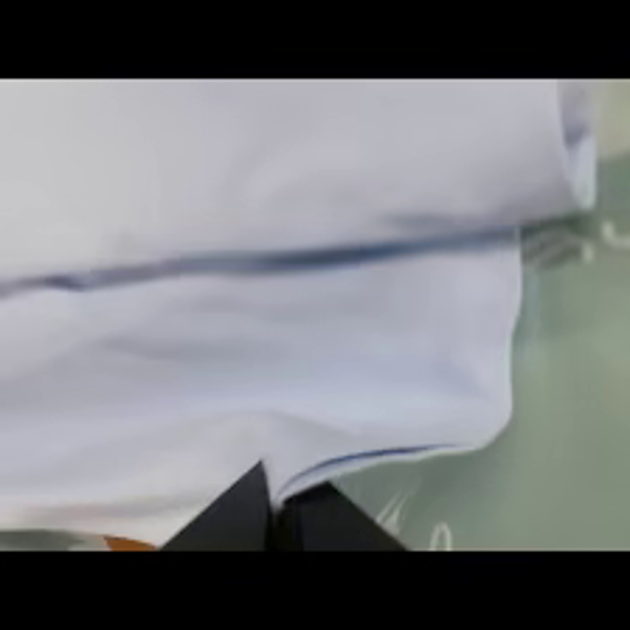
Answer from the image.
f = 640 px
> Depth estimate for the surface at column 552, row 454, please. Answer in inches.
8.4in
> Work out how far the surface at column 549, row 471 is from the camera's viewpoint. Answer in inches.
8.5in
> I'd like to know the distance between the surface at column 502, row 507 and the surface at column 535, row 381. Answer in inches.
2.0in
> From the viewpoint of this shot, is the surface at column 535, row 381 under 4.5in away? Yes or no?
no
